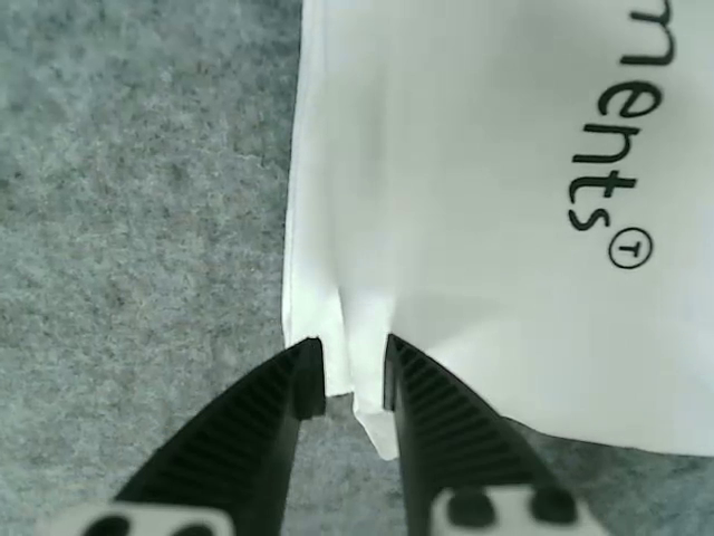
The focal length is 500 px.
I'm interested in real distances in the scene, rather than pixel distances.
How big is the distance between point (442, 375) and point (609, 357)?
0.071m

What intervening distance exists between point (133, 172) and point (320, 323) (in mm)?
66

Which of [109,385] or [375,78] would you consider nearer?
[375,78]

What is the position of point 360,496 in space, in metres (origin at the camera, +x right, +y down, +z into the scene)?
(0.002, 0.086, 0.193)

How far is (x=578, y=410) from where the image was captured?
16.5 cm

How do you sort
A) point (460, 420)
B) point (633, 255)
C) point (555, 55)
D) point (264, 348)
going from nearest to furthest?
1. point (460, 420)
2. point (555, 55)
3. point (633, 255)
4. point (264, 348)

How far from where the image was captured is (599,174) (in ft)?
0.428

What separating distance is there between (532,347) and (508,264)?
2.9 cm

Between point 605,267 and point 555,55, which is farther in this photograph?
point 605,267

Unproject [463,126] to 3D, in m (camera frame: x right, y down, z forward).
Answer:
(0.027, -0.035, 0.125)

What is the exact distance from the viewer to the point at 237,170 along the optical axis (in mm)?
133

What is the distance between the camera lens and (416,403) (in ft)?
0.343

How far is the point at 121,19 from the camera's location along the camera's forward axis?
11.6 centimetres

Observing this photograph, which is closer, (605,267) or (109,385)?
(605,267)

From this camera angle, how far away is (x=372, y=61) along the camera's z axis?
12.0 cm

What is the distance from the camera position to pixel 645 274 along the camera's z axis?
0.466 feet

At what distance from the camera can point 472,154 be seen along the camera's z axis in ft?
0.420

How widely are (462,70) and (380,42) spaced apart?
0.020 metres

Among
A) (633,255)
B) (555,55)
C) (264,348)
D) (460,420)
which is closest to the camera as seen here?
(460,420)

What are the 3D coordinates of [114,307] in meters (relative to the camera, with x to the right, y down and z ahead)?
(-0.072, 0.011, 0.152)

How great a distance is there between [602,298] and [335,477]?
113 millimetres

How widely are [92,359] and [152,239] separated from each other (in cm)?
4.9

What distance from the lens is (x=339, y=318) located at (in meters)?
0.149
